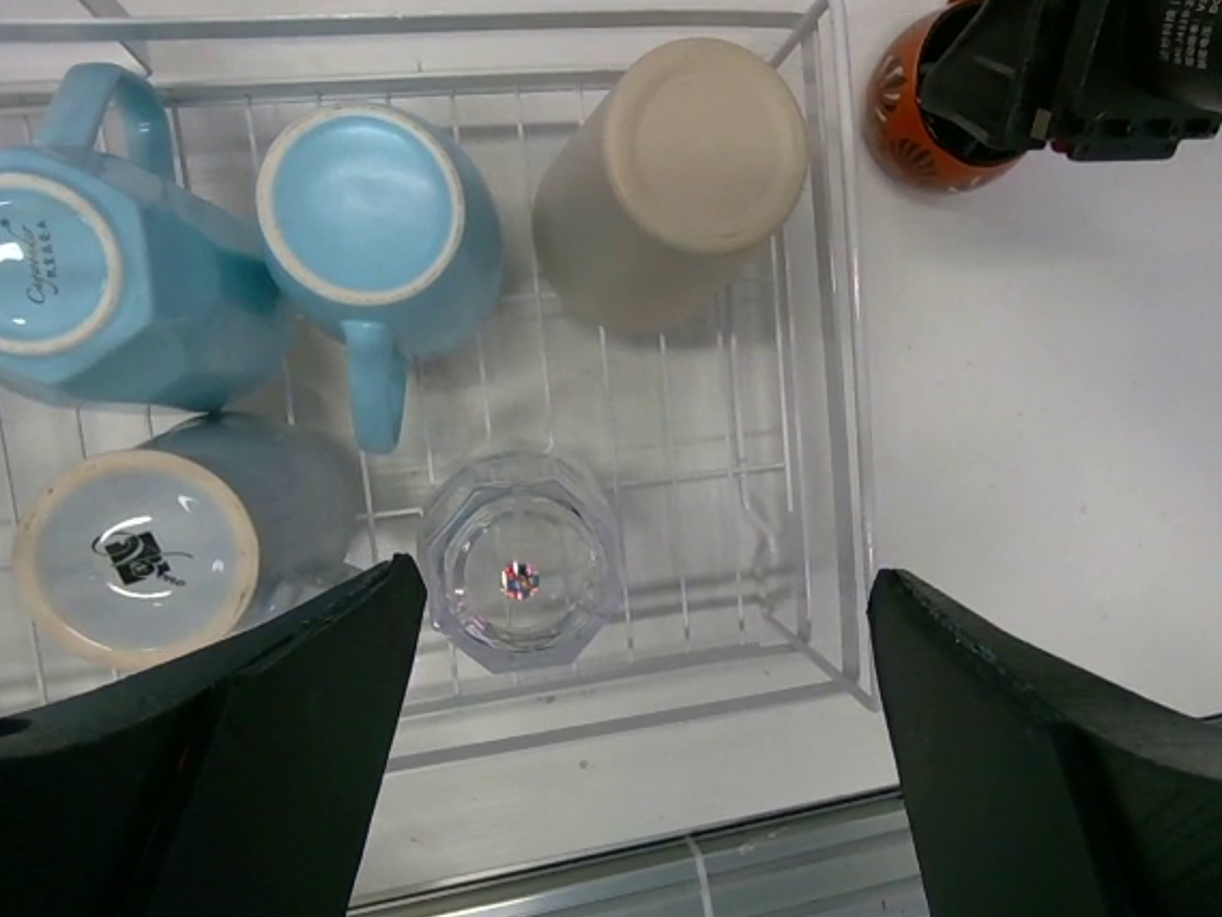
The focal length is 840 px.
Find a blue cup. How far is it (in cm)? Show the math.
Location: (372, 202)
Opposite edges: (300, 307), (494, 210)
Size in pixels = √((494 − 300)² + (307 − 210)²) = 217 px
Actual size ≈ 6.7 cm
Depth = focal length × actual size ÷ size in pixels = 840 × 6.7 ÷ 217 = 25.9 cm
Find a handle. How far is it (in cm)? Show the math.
Location: (376, 370)
Opposite edges: (351, 388), (404, 382)
Size in pixels = √((404 − 351)² + (388 − 382)²) = 53 px
Actual size ≈ 1.8 cm
Depth = focal length × actual size ÷ size in pixels = 840 × 1.8 ÷ 53 = 28.5 cm
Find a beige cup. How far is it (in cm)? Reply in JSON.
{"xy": [684, 170], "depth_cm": 23.4}
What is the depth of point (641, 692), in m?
0.428
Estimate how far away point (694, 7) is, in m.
0.401
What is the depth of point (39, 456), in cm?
35.9
